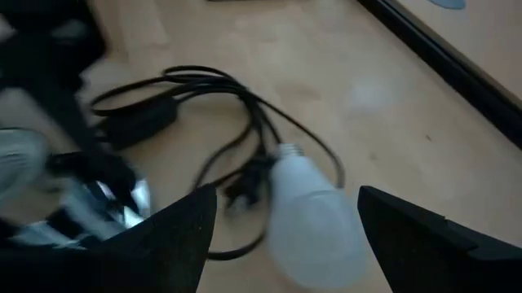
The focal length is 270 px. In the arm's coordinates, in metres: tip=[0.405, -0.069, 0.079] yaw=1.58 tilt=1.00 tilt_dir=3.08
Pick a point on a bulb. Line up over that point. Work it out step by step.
Bulb: at (316, 245)
Going straight down, the gripper lands at: (270, 239)
Offset right in the picture ≈ 0.024 m
Offset up in the picture ≈ -0.006 m
Picture right, in the arm's axes = (cos(yaw), sin(yaw)) = (cos(1.58), sin(1.58)) = (-0.009, 1.000)
Picture up, in the arm's axes = (-sin(yaw), cos(yaw)) = (-1.000, -0.009)
Move = offset right × picture right + offset up × picture up = 0.024 × (-0.009, 1.000) + (-0.006) × (-1.000, -0.009) = (0.006, 0.024) m
Goal = tip + move = (0.405, -0.069) + (0.006, 0.024) = (0.411, -0.045) m
Length of the move = √(0.006² + 0.024²) = 0.025 m
Lined up to begin with (within 0.02 m)? 0.025 ≥ 0.02, so no
